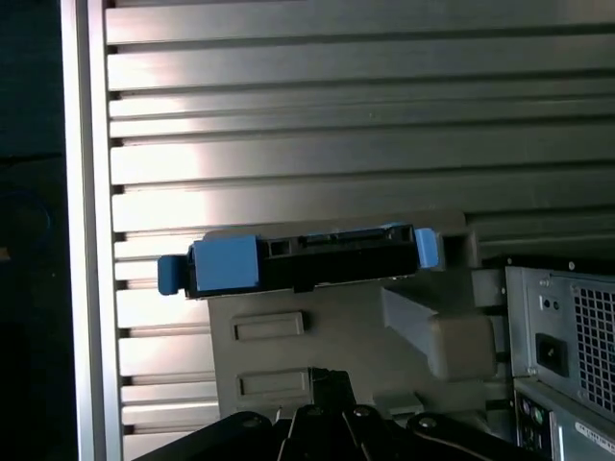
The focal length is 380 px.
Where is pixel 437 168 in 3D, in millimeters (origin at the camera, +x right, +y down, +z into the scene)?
(110, -56, 321)

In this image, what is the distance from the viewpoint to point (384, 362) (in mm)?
309

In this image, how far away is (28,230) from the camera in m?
1.071

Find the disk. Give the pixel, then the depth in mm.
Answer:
[307, 258], 162 mm

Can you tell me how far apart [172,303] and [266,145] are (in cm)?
15.2

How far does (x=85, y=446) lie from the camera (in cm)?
30.6

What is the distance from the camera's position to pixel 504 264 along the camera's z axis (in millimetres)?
312

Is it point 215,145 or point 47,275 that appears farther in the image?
point 47,275

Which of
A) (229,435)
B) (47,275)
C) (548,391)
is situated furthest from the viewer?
(47,275)

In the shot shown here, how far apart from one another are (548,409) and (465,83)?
26.2cm

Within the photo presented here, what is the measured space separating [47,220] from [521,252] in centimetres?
119.3

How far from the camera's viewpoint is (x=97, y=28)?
0.316 m

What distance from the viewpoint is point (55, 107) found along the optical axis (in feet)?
3.547

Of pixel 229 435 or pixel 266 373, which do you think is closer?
pixel 229 435

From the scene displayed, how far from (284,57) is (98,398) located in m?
0.323

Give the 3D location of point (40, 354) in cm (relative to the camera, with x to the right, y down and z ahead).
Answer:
(-75.6, 33.9, 106.3)

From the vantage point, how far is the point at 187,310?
1.023 feet

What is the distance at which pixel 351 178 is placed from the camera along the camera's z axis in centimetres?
31.8
